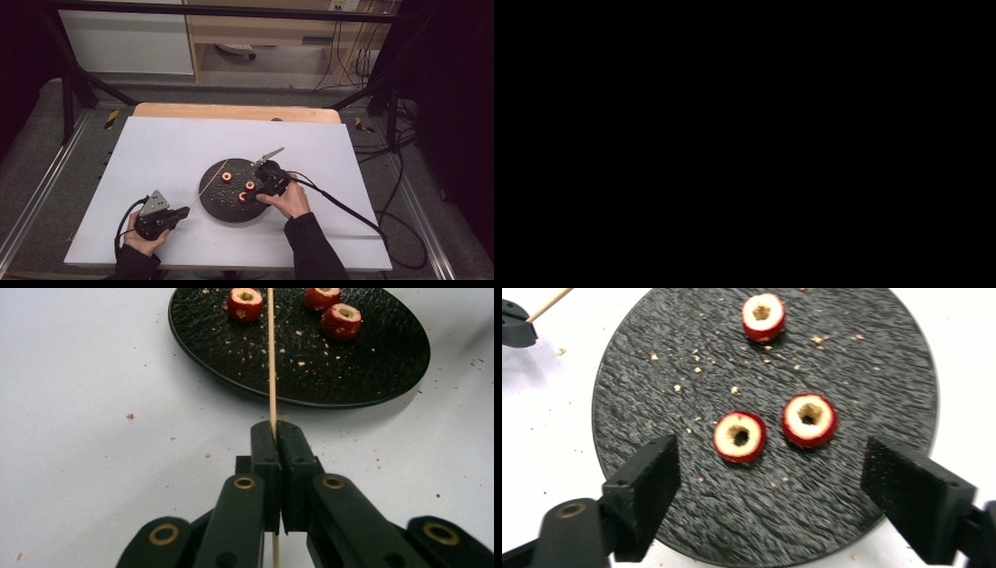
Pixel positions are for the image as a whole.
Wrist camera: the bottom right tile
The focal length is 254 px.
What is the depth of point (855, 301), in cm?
16.3
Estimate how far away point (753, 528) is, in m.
0.136
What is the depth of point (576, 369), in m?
0.202
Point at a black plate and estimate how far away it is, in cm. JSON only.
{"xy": [875, 375], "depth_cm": 15.1}
